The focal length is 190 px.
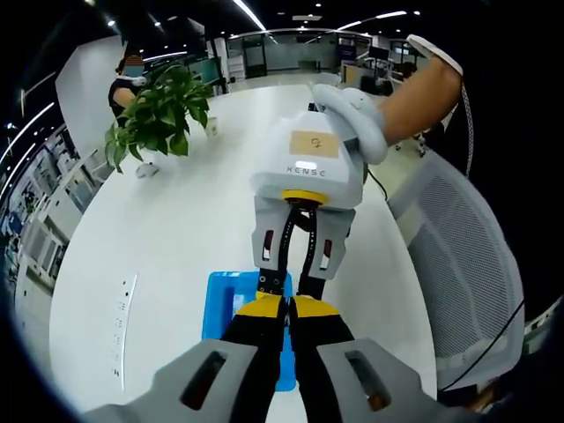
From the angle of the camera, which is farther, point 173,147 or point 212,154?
point 212,154

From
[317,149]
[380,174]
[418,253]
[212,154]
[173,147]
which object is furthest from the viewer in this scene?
[380,174]

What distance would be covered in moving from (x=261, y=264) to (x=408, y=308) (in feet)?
0.86

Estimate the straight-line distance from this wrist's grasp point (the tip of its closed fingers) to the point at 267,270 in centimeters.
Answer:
4.5

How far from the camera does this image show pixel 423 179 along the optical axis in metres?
0.30

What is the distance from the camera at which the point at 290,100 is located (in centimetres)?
97.5

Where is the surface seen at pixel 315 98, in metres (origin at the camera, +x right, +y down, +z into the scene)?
(0.019, -0.072, 0.100)

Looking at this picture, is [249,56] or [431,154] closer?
[431,154]

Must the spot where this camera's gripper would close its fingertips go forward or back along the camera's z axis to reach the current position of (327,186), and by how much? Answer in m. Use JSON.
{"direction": "back", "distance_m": 0.027}

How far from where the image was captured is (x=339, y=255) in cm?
14.7

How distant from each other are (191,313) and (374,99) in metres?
4.99

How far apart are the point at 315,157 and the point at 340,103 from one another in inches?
1.44

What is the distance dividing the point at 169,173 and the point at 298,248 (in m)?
0.52

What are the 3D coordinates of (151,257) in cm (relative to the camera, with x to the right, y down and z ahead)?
(-30.2, 10.1, 32.9)

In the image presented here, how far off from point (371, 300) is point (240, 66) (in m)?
6.70

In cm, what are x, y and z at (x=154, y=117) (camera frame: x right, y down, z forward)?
(-33.8, -24.5, 34.4)

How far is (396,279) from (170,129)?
650 mm

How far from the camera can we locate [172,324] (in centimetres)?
23.6

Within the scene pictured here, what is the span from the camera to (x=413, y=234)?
34.6cm

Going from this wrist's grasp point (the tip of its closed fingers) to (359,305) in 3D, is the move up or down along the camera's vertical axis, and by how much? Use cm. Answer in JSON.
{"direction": "down", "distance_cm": 8.7}

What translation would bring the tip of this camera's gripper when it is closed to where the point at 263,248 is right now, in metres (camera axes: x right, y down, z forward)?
(-0.023, -0.027, 0.041)

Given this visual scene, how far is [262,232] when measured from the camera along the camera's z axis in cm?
15.8

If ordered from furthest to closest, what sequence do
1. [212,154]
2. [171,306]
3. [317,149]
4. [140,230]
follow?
1. [212,154]
2. [140,230]
3. [171,306]
4. [317,149]

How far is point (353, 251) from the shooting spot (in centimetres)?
31.6

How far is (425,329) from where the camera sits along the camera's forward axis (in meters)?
0.20

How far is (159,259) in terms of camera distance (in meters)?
0.33
